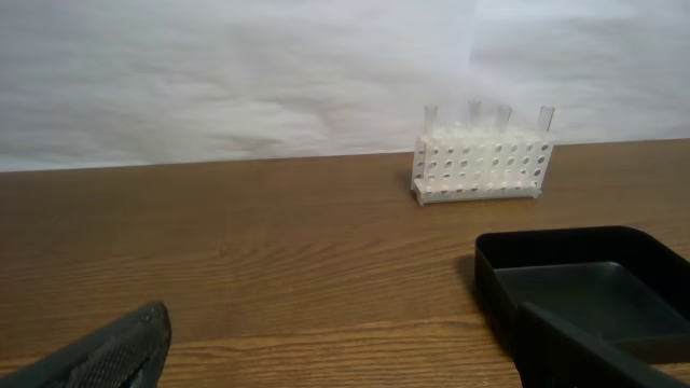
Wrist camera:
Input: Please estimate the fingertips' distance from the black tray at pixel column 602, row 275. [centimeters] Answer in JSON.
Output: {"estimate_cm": 38.2}
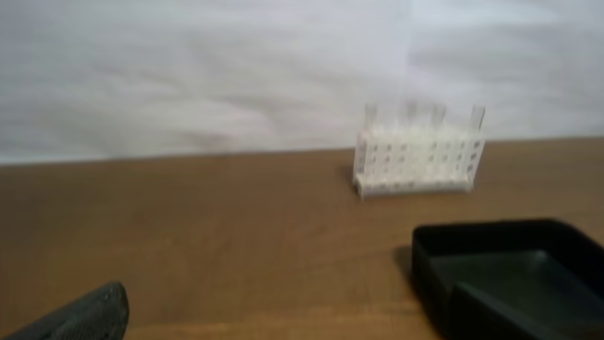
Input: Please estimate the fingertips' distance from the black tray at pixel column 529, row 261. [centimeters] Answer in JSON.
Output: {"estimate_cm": 38.8}
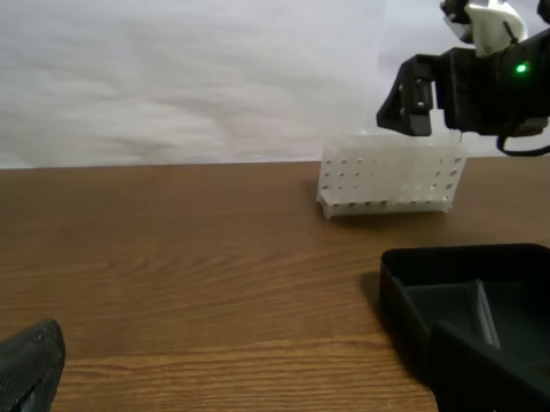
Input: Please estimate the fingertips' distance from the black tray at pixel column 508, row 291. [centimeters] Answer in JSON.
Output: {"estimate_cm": 38.5}
